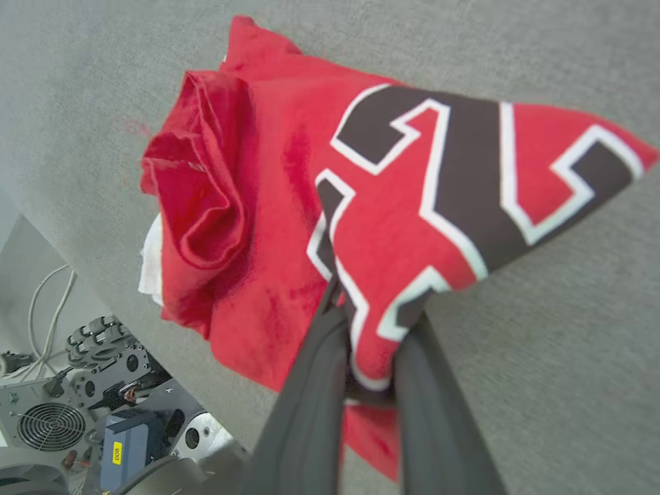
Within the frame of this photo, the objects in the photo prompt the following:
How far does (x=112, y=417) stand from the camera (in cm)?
53.6

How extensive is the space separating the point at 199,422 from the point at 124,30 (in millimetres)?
484

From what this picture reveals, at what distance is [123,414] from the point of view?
0.550 m

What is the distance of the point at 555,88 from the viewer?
148 millimetres

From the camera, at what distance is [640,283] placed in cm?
12.5

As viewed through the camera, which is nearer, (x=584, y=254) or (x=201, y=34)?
(x=584, y=254)

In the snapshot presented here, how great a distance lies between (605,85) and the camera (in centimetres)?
14.0

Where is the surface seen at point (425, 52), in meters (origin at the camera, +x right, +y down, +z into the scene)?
(0.052, -0.108, 0.179)

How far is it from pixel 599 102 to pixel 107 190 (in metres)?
0.334

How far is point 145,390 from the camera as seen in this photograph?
0.565 metres

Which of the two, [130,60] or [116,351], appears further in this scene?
[116,351]

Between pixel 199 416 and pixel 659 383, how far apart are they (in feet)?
1.758

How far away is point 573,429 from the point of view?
0.431 ft

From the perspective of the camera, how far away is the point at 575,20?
0.150m

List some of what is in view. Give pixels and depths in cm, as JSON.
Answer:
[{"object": "fan grille", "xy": [51, 427], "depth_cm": 69.8}, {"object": "grey cushion", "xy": [614, 310], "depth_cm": 12.8}]

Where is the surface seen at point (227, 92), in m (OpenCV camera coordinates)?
(-0.051, -0.078, 0.172)

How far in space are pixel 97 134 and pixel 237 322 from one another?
0.228 metres

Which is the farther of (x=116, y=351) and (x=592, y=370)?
(x=116, y=351)
